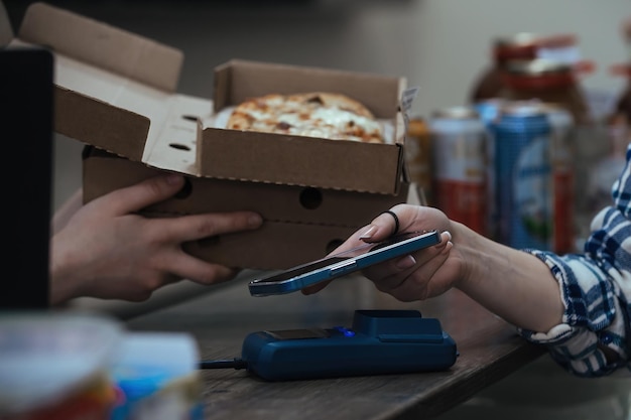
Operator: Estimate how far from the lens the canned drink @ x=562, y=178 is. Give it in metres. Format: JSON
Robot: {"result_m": 1.81}
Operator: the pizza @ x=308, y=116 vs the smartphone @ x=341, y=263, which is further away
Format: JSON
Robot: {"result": "pizza"}
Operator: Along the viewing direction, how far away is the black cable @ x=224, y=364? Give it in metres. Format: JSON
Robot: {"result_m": 1.20}
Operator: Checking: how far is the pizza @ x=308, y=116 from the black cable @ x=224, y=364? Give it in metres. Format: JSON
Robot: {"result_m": 0.33}
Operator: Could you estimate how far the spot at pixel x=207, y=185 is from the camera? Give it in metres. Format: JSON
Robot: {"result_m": 1.40}
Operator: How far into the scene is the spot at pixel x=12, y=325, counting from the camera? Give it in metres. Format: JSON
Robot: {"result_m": 0.85}
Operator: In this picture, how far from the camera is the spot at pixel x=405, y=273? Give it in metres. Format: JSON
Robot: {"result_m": 1.25}
